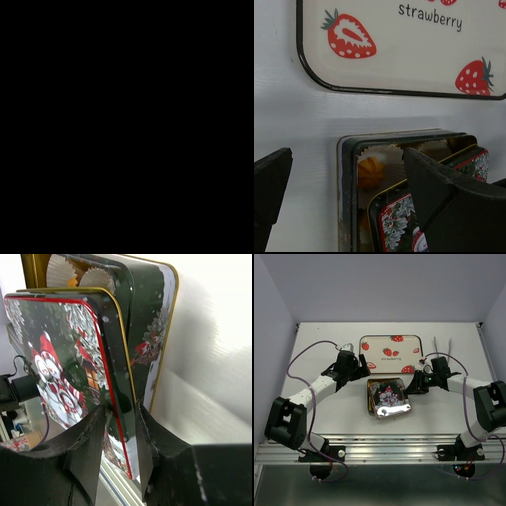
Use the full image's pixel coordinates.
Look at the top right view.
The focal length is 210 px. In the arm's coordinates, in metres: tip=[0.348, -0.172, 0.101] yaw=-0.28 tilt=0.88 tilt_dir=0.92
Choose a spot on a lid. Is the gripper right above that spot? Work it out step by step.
Lid: pixel (398, 221)
Going straight down, the gripper lands at: (319, 137)
Error right in the image ≈ 0.057 m
Error up in the image ≈ -0.074 m
Image right, in the arm's axes = (cos(yaw), sin(yaw)) = (cos(-0.28), sin(-0.28)) = (0.961, -0.276)
Image up, in the arm's axes = (-sin(yaw), cos(yaw)) = (0.276, 0.961)
Move = error right · image right + error up · image up = 0.057 · (0.961, -0.276) + (-0.074) · (0.276, 0.961) = (0.034, -0.087) m
Target = tip + move = (0.348, -0.172) + (0.034, -0.087) = (0.382, -0.259) m
Length of the move = √(0.034² + (-0.087)²) = 0.093 m
Lined up (within 0.02 m)? 0.093 ≥ 0.02, so no
